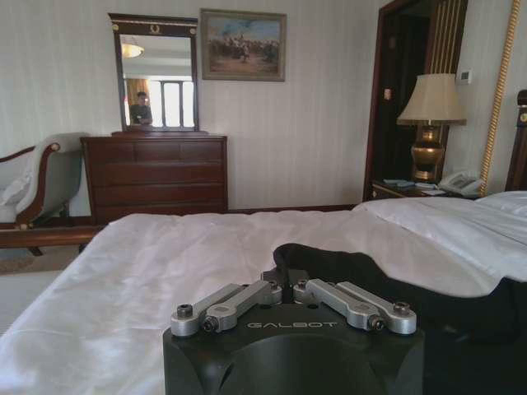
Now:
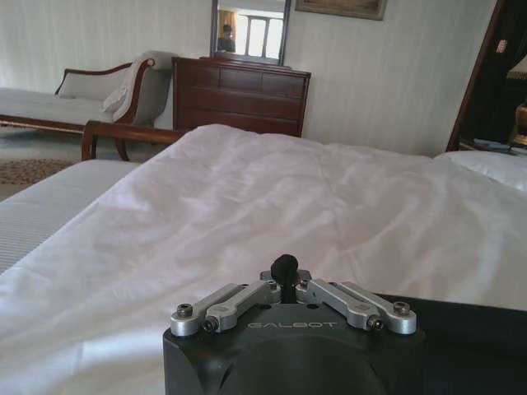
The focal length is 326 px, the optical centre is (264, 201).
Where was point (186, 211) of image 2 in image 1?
[89, 364]
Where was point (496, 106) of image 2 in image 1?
[396, 144]
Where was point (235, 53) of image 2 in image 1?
[149, 124]
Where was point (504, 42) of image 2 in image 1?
[389, 91]
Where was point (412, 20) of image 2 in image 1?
[311, 79]
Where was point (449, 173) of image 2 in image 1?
[367, 230]
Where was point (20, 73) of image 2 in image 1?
out of view
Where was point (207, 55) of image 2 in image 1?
[120, 129]
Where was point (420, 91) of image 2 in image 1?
[330, 139]
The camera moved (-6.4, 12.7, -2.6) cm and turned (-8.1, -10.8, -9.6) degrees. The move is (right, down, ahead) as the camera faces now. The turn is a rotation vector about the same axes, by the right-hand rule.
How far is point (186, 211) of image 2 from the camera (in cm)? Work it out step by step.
Same point in image 1: (89, 364)
Lens distortion: small
Corrected for the turn = (89, 364) rotated by (8.1, 10.8, 9.6) degrees = (150, 278)
Parallax in y = 278 - 211 = 67 px
Pixels from centre = 278 - 201 = 77 px
Depth = (focal length * move down - pixels from centre * move ahead) / parallax = (326 * 12.7 - 77 * (-2.6)) / 67 = (4140.2 - (-200.2)) / 67 = 4340.4 / 67 = 64.8 cm
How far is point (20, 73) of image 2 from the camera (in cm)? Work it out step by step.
Same point in image 1: out of view, so can't triangulate
Depth by eye ~ 319.3 cm
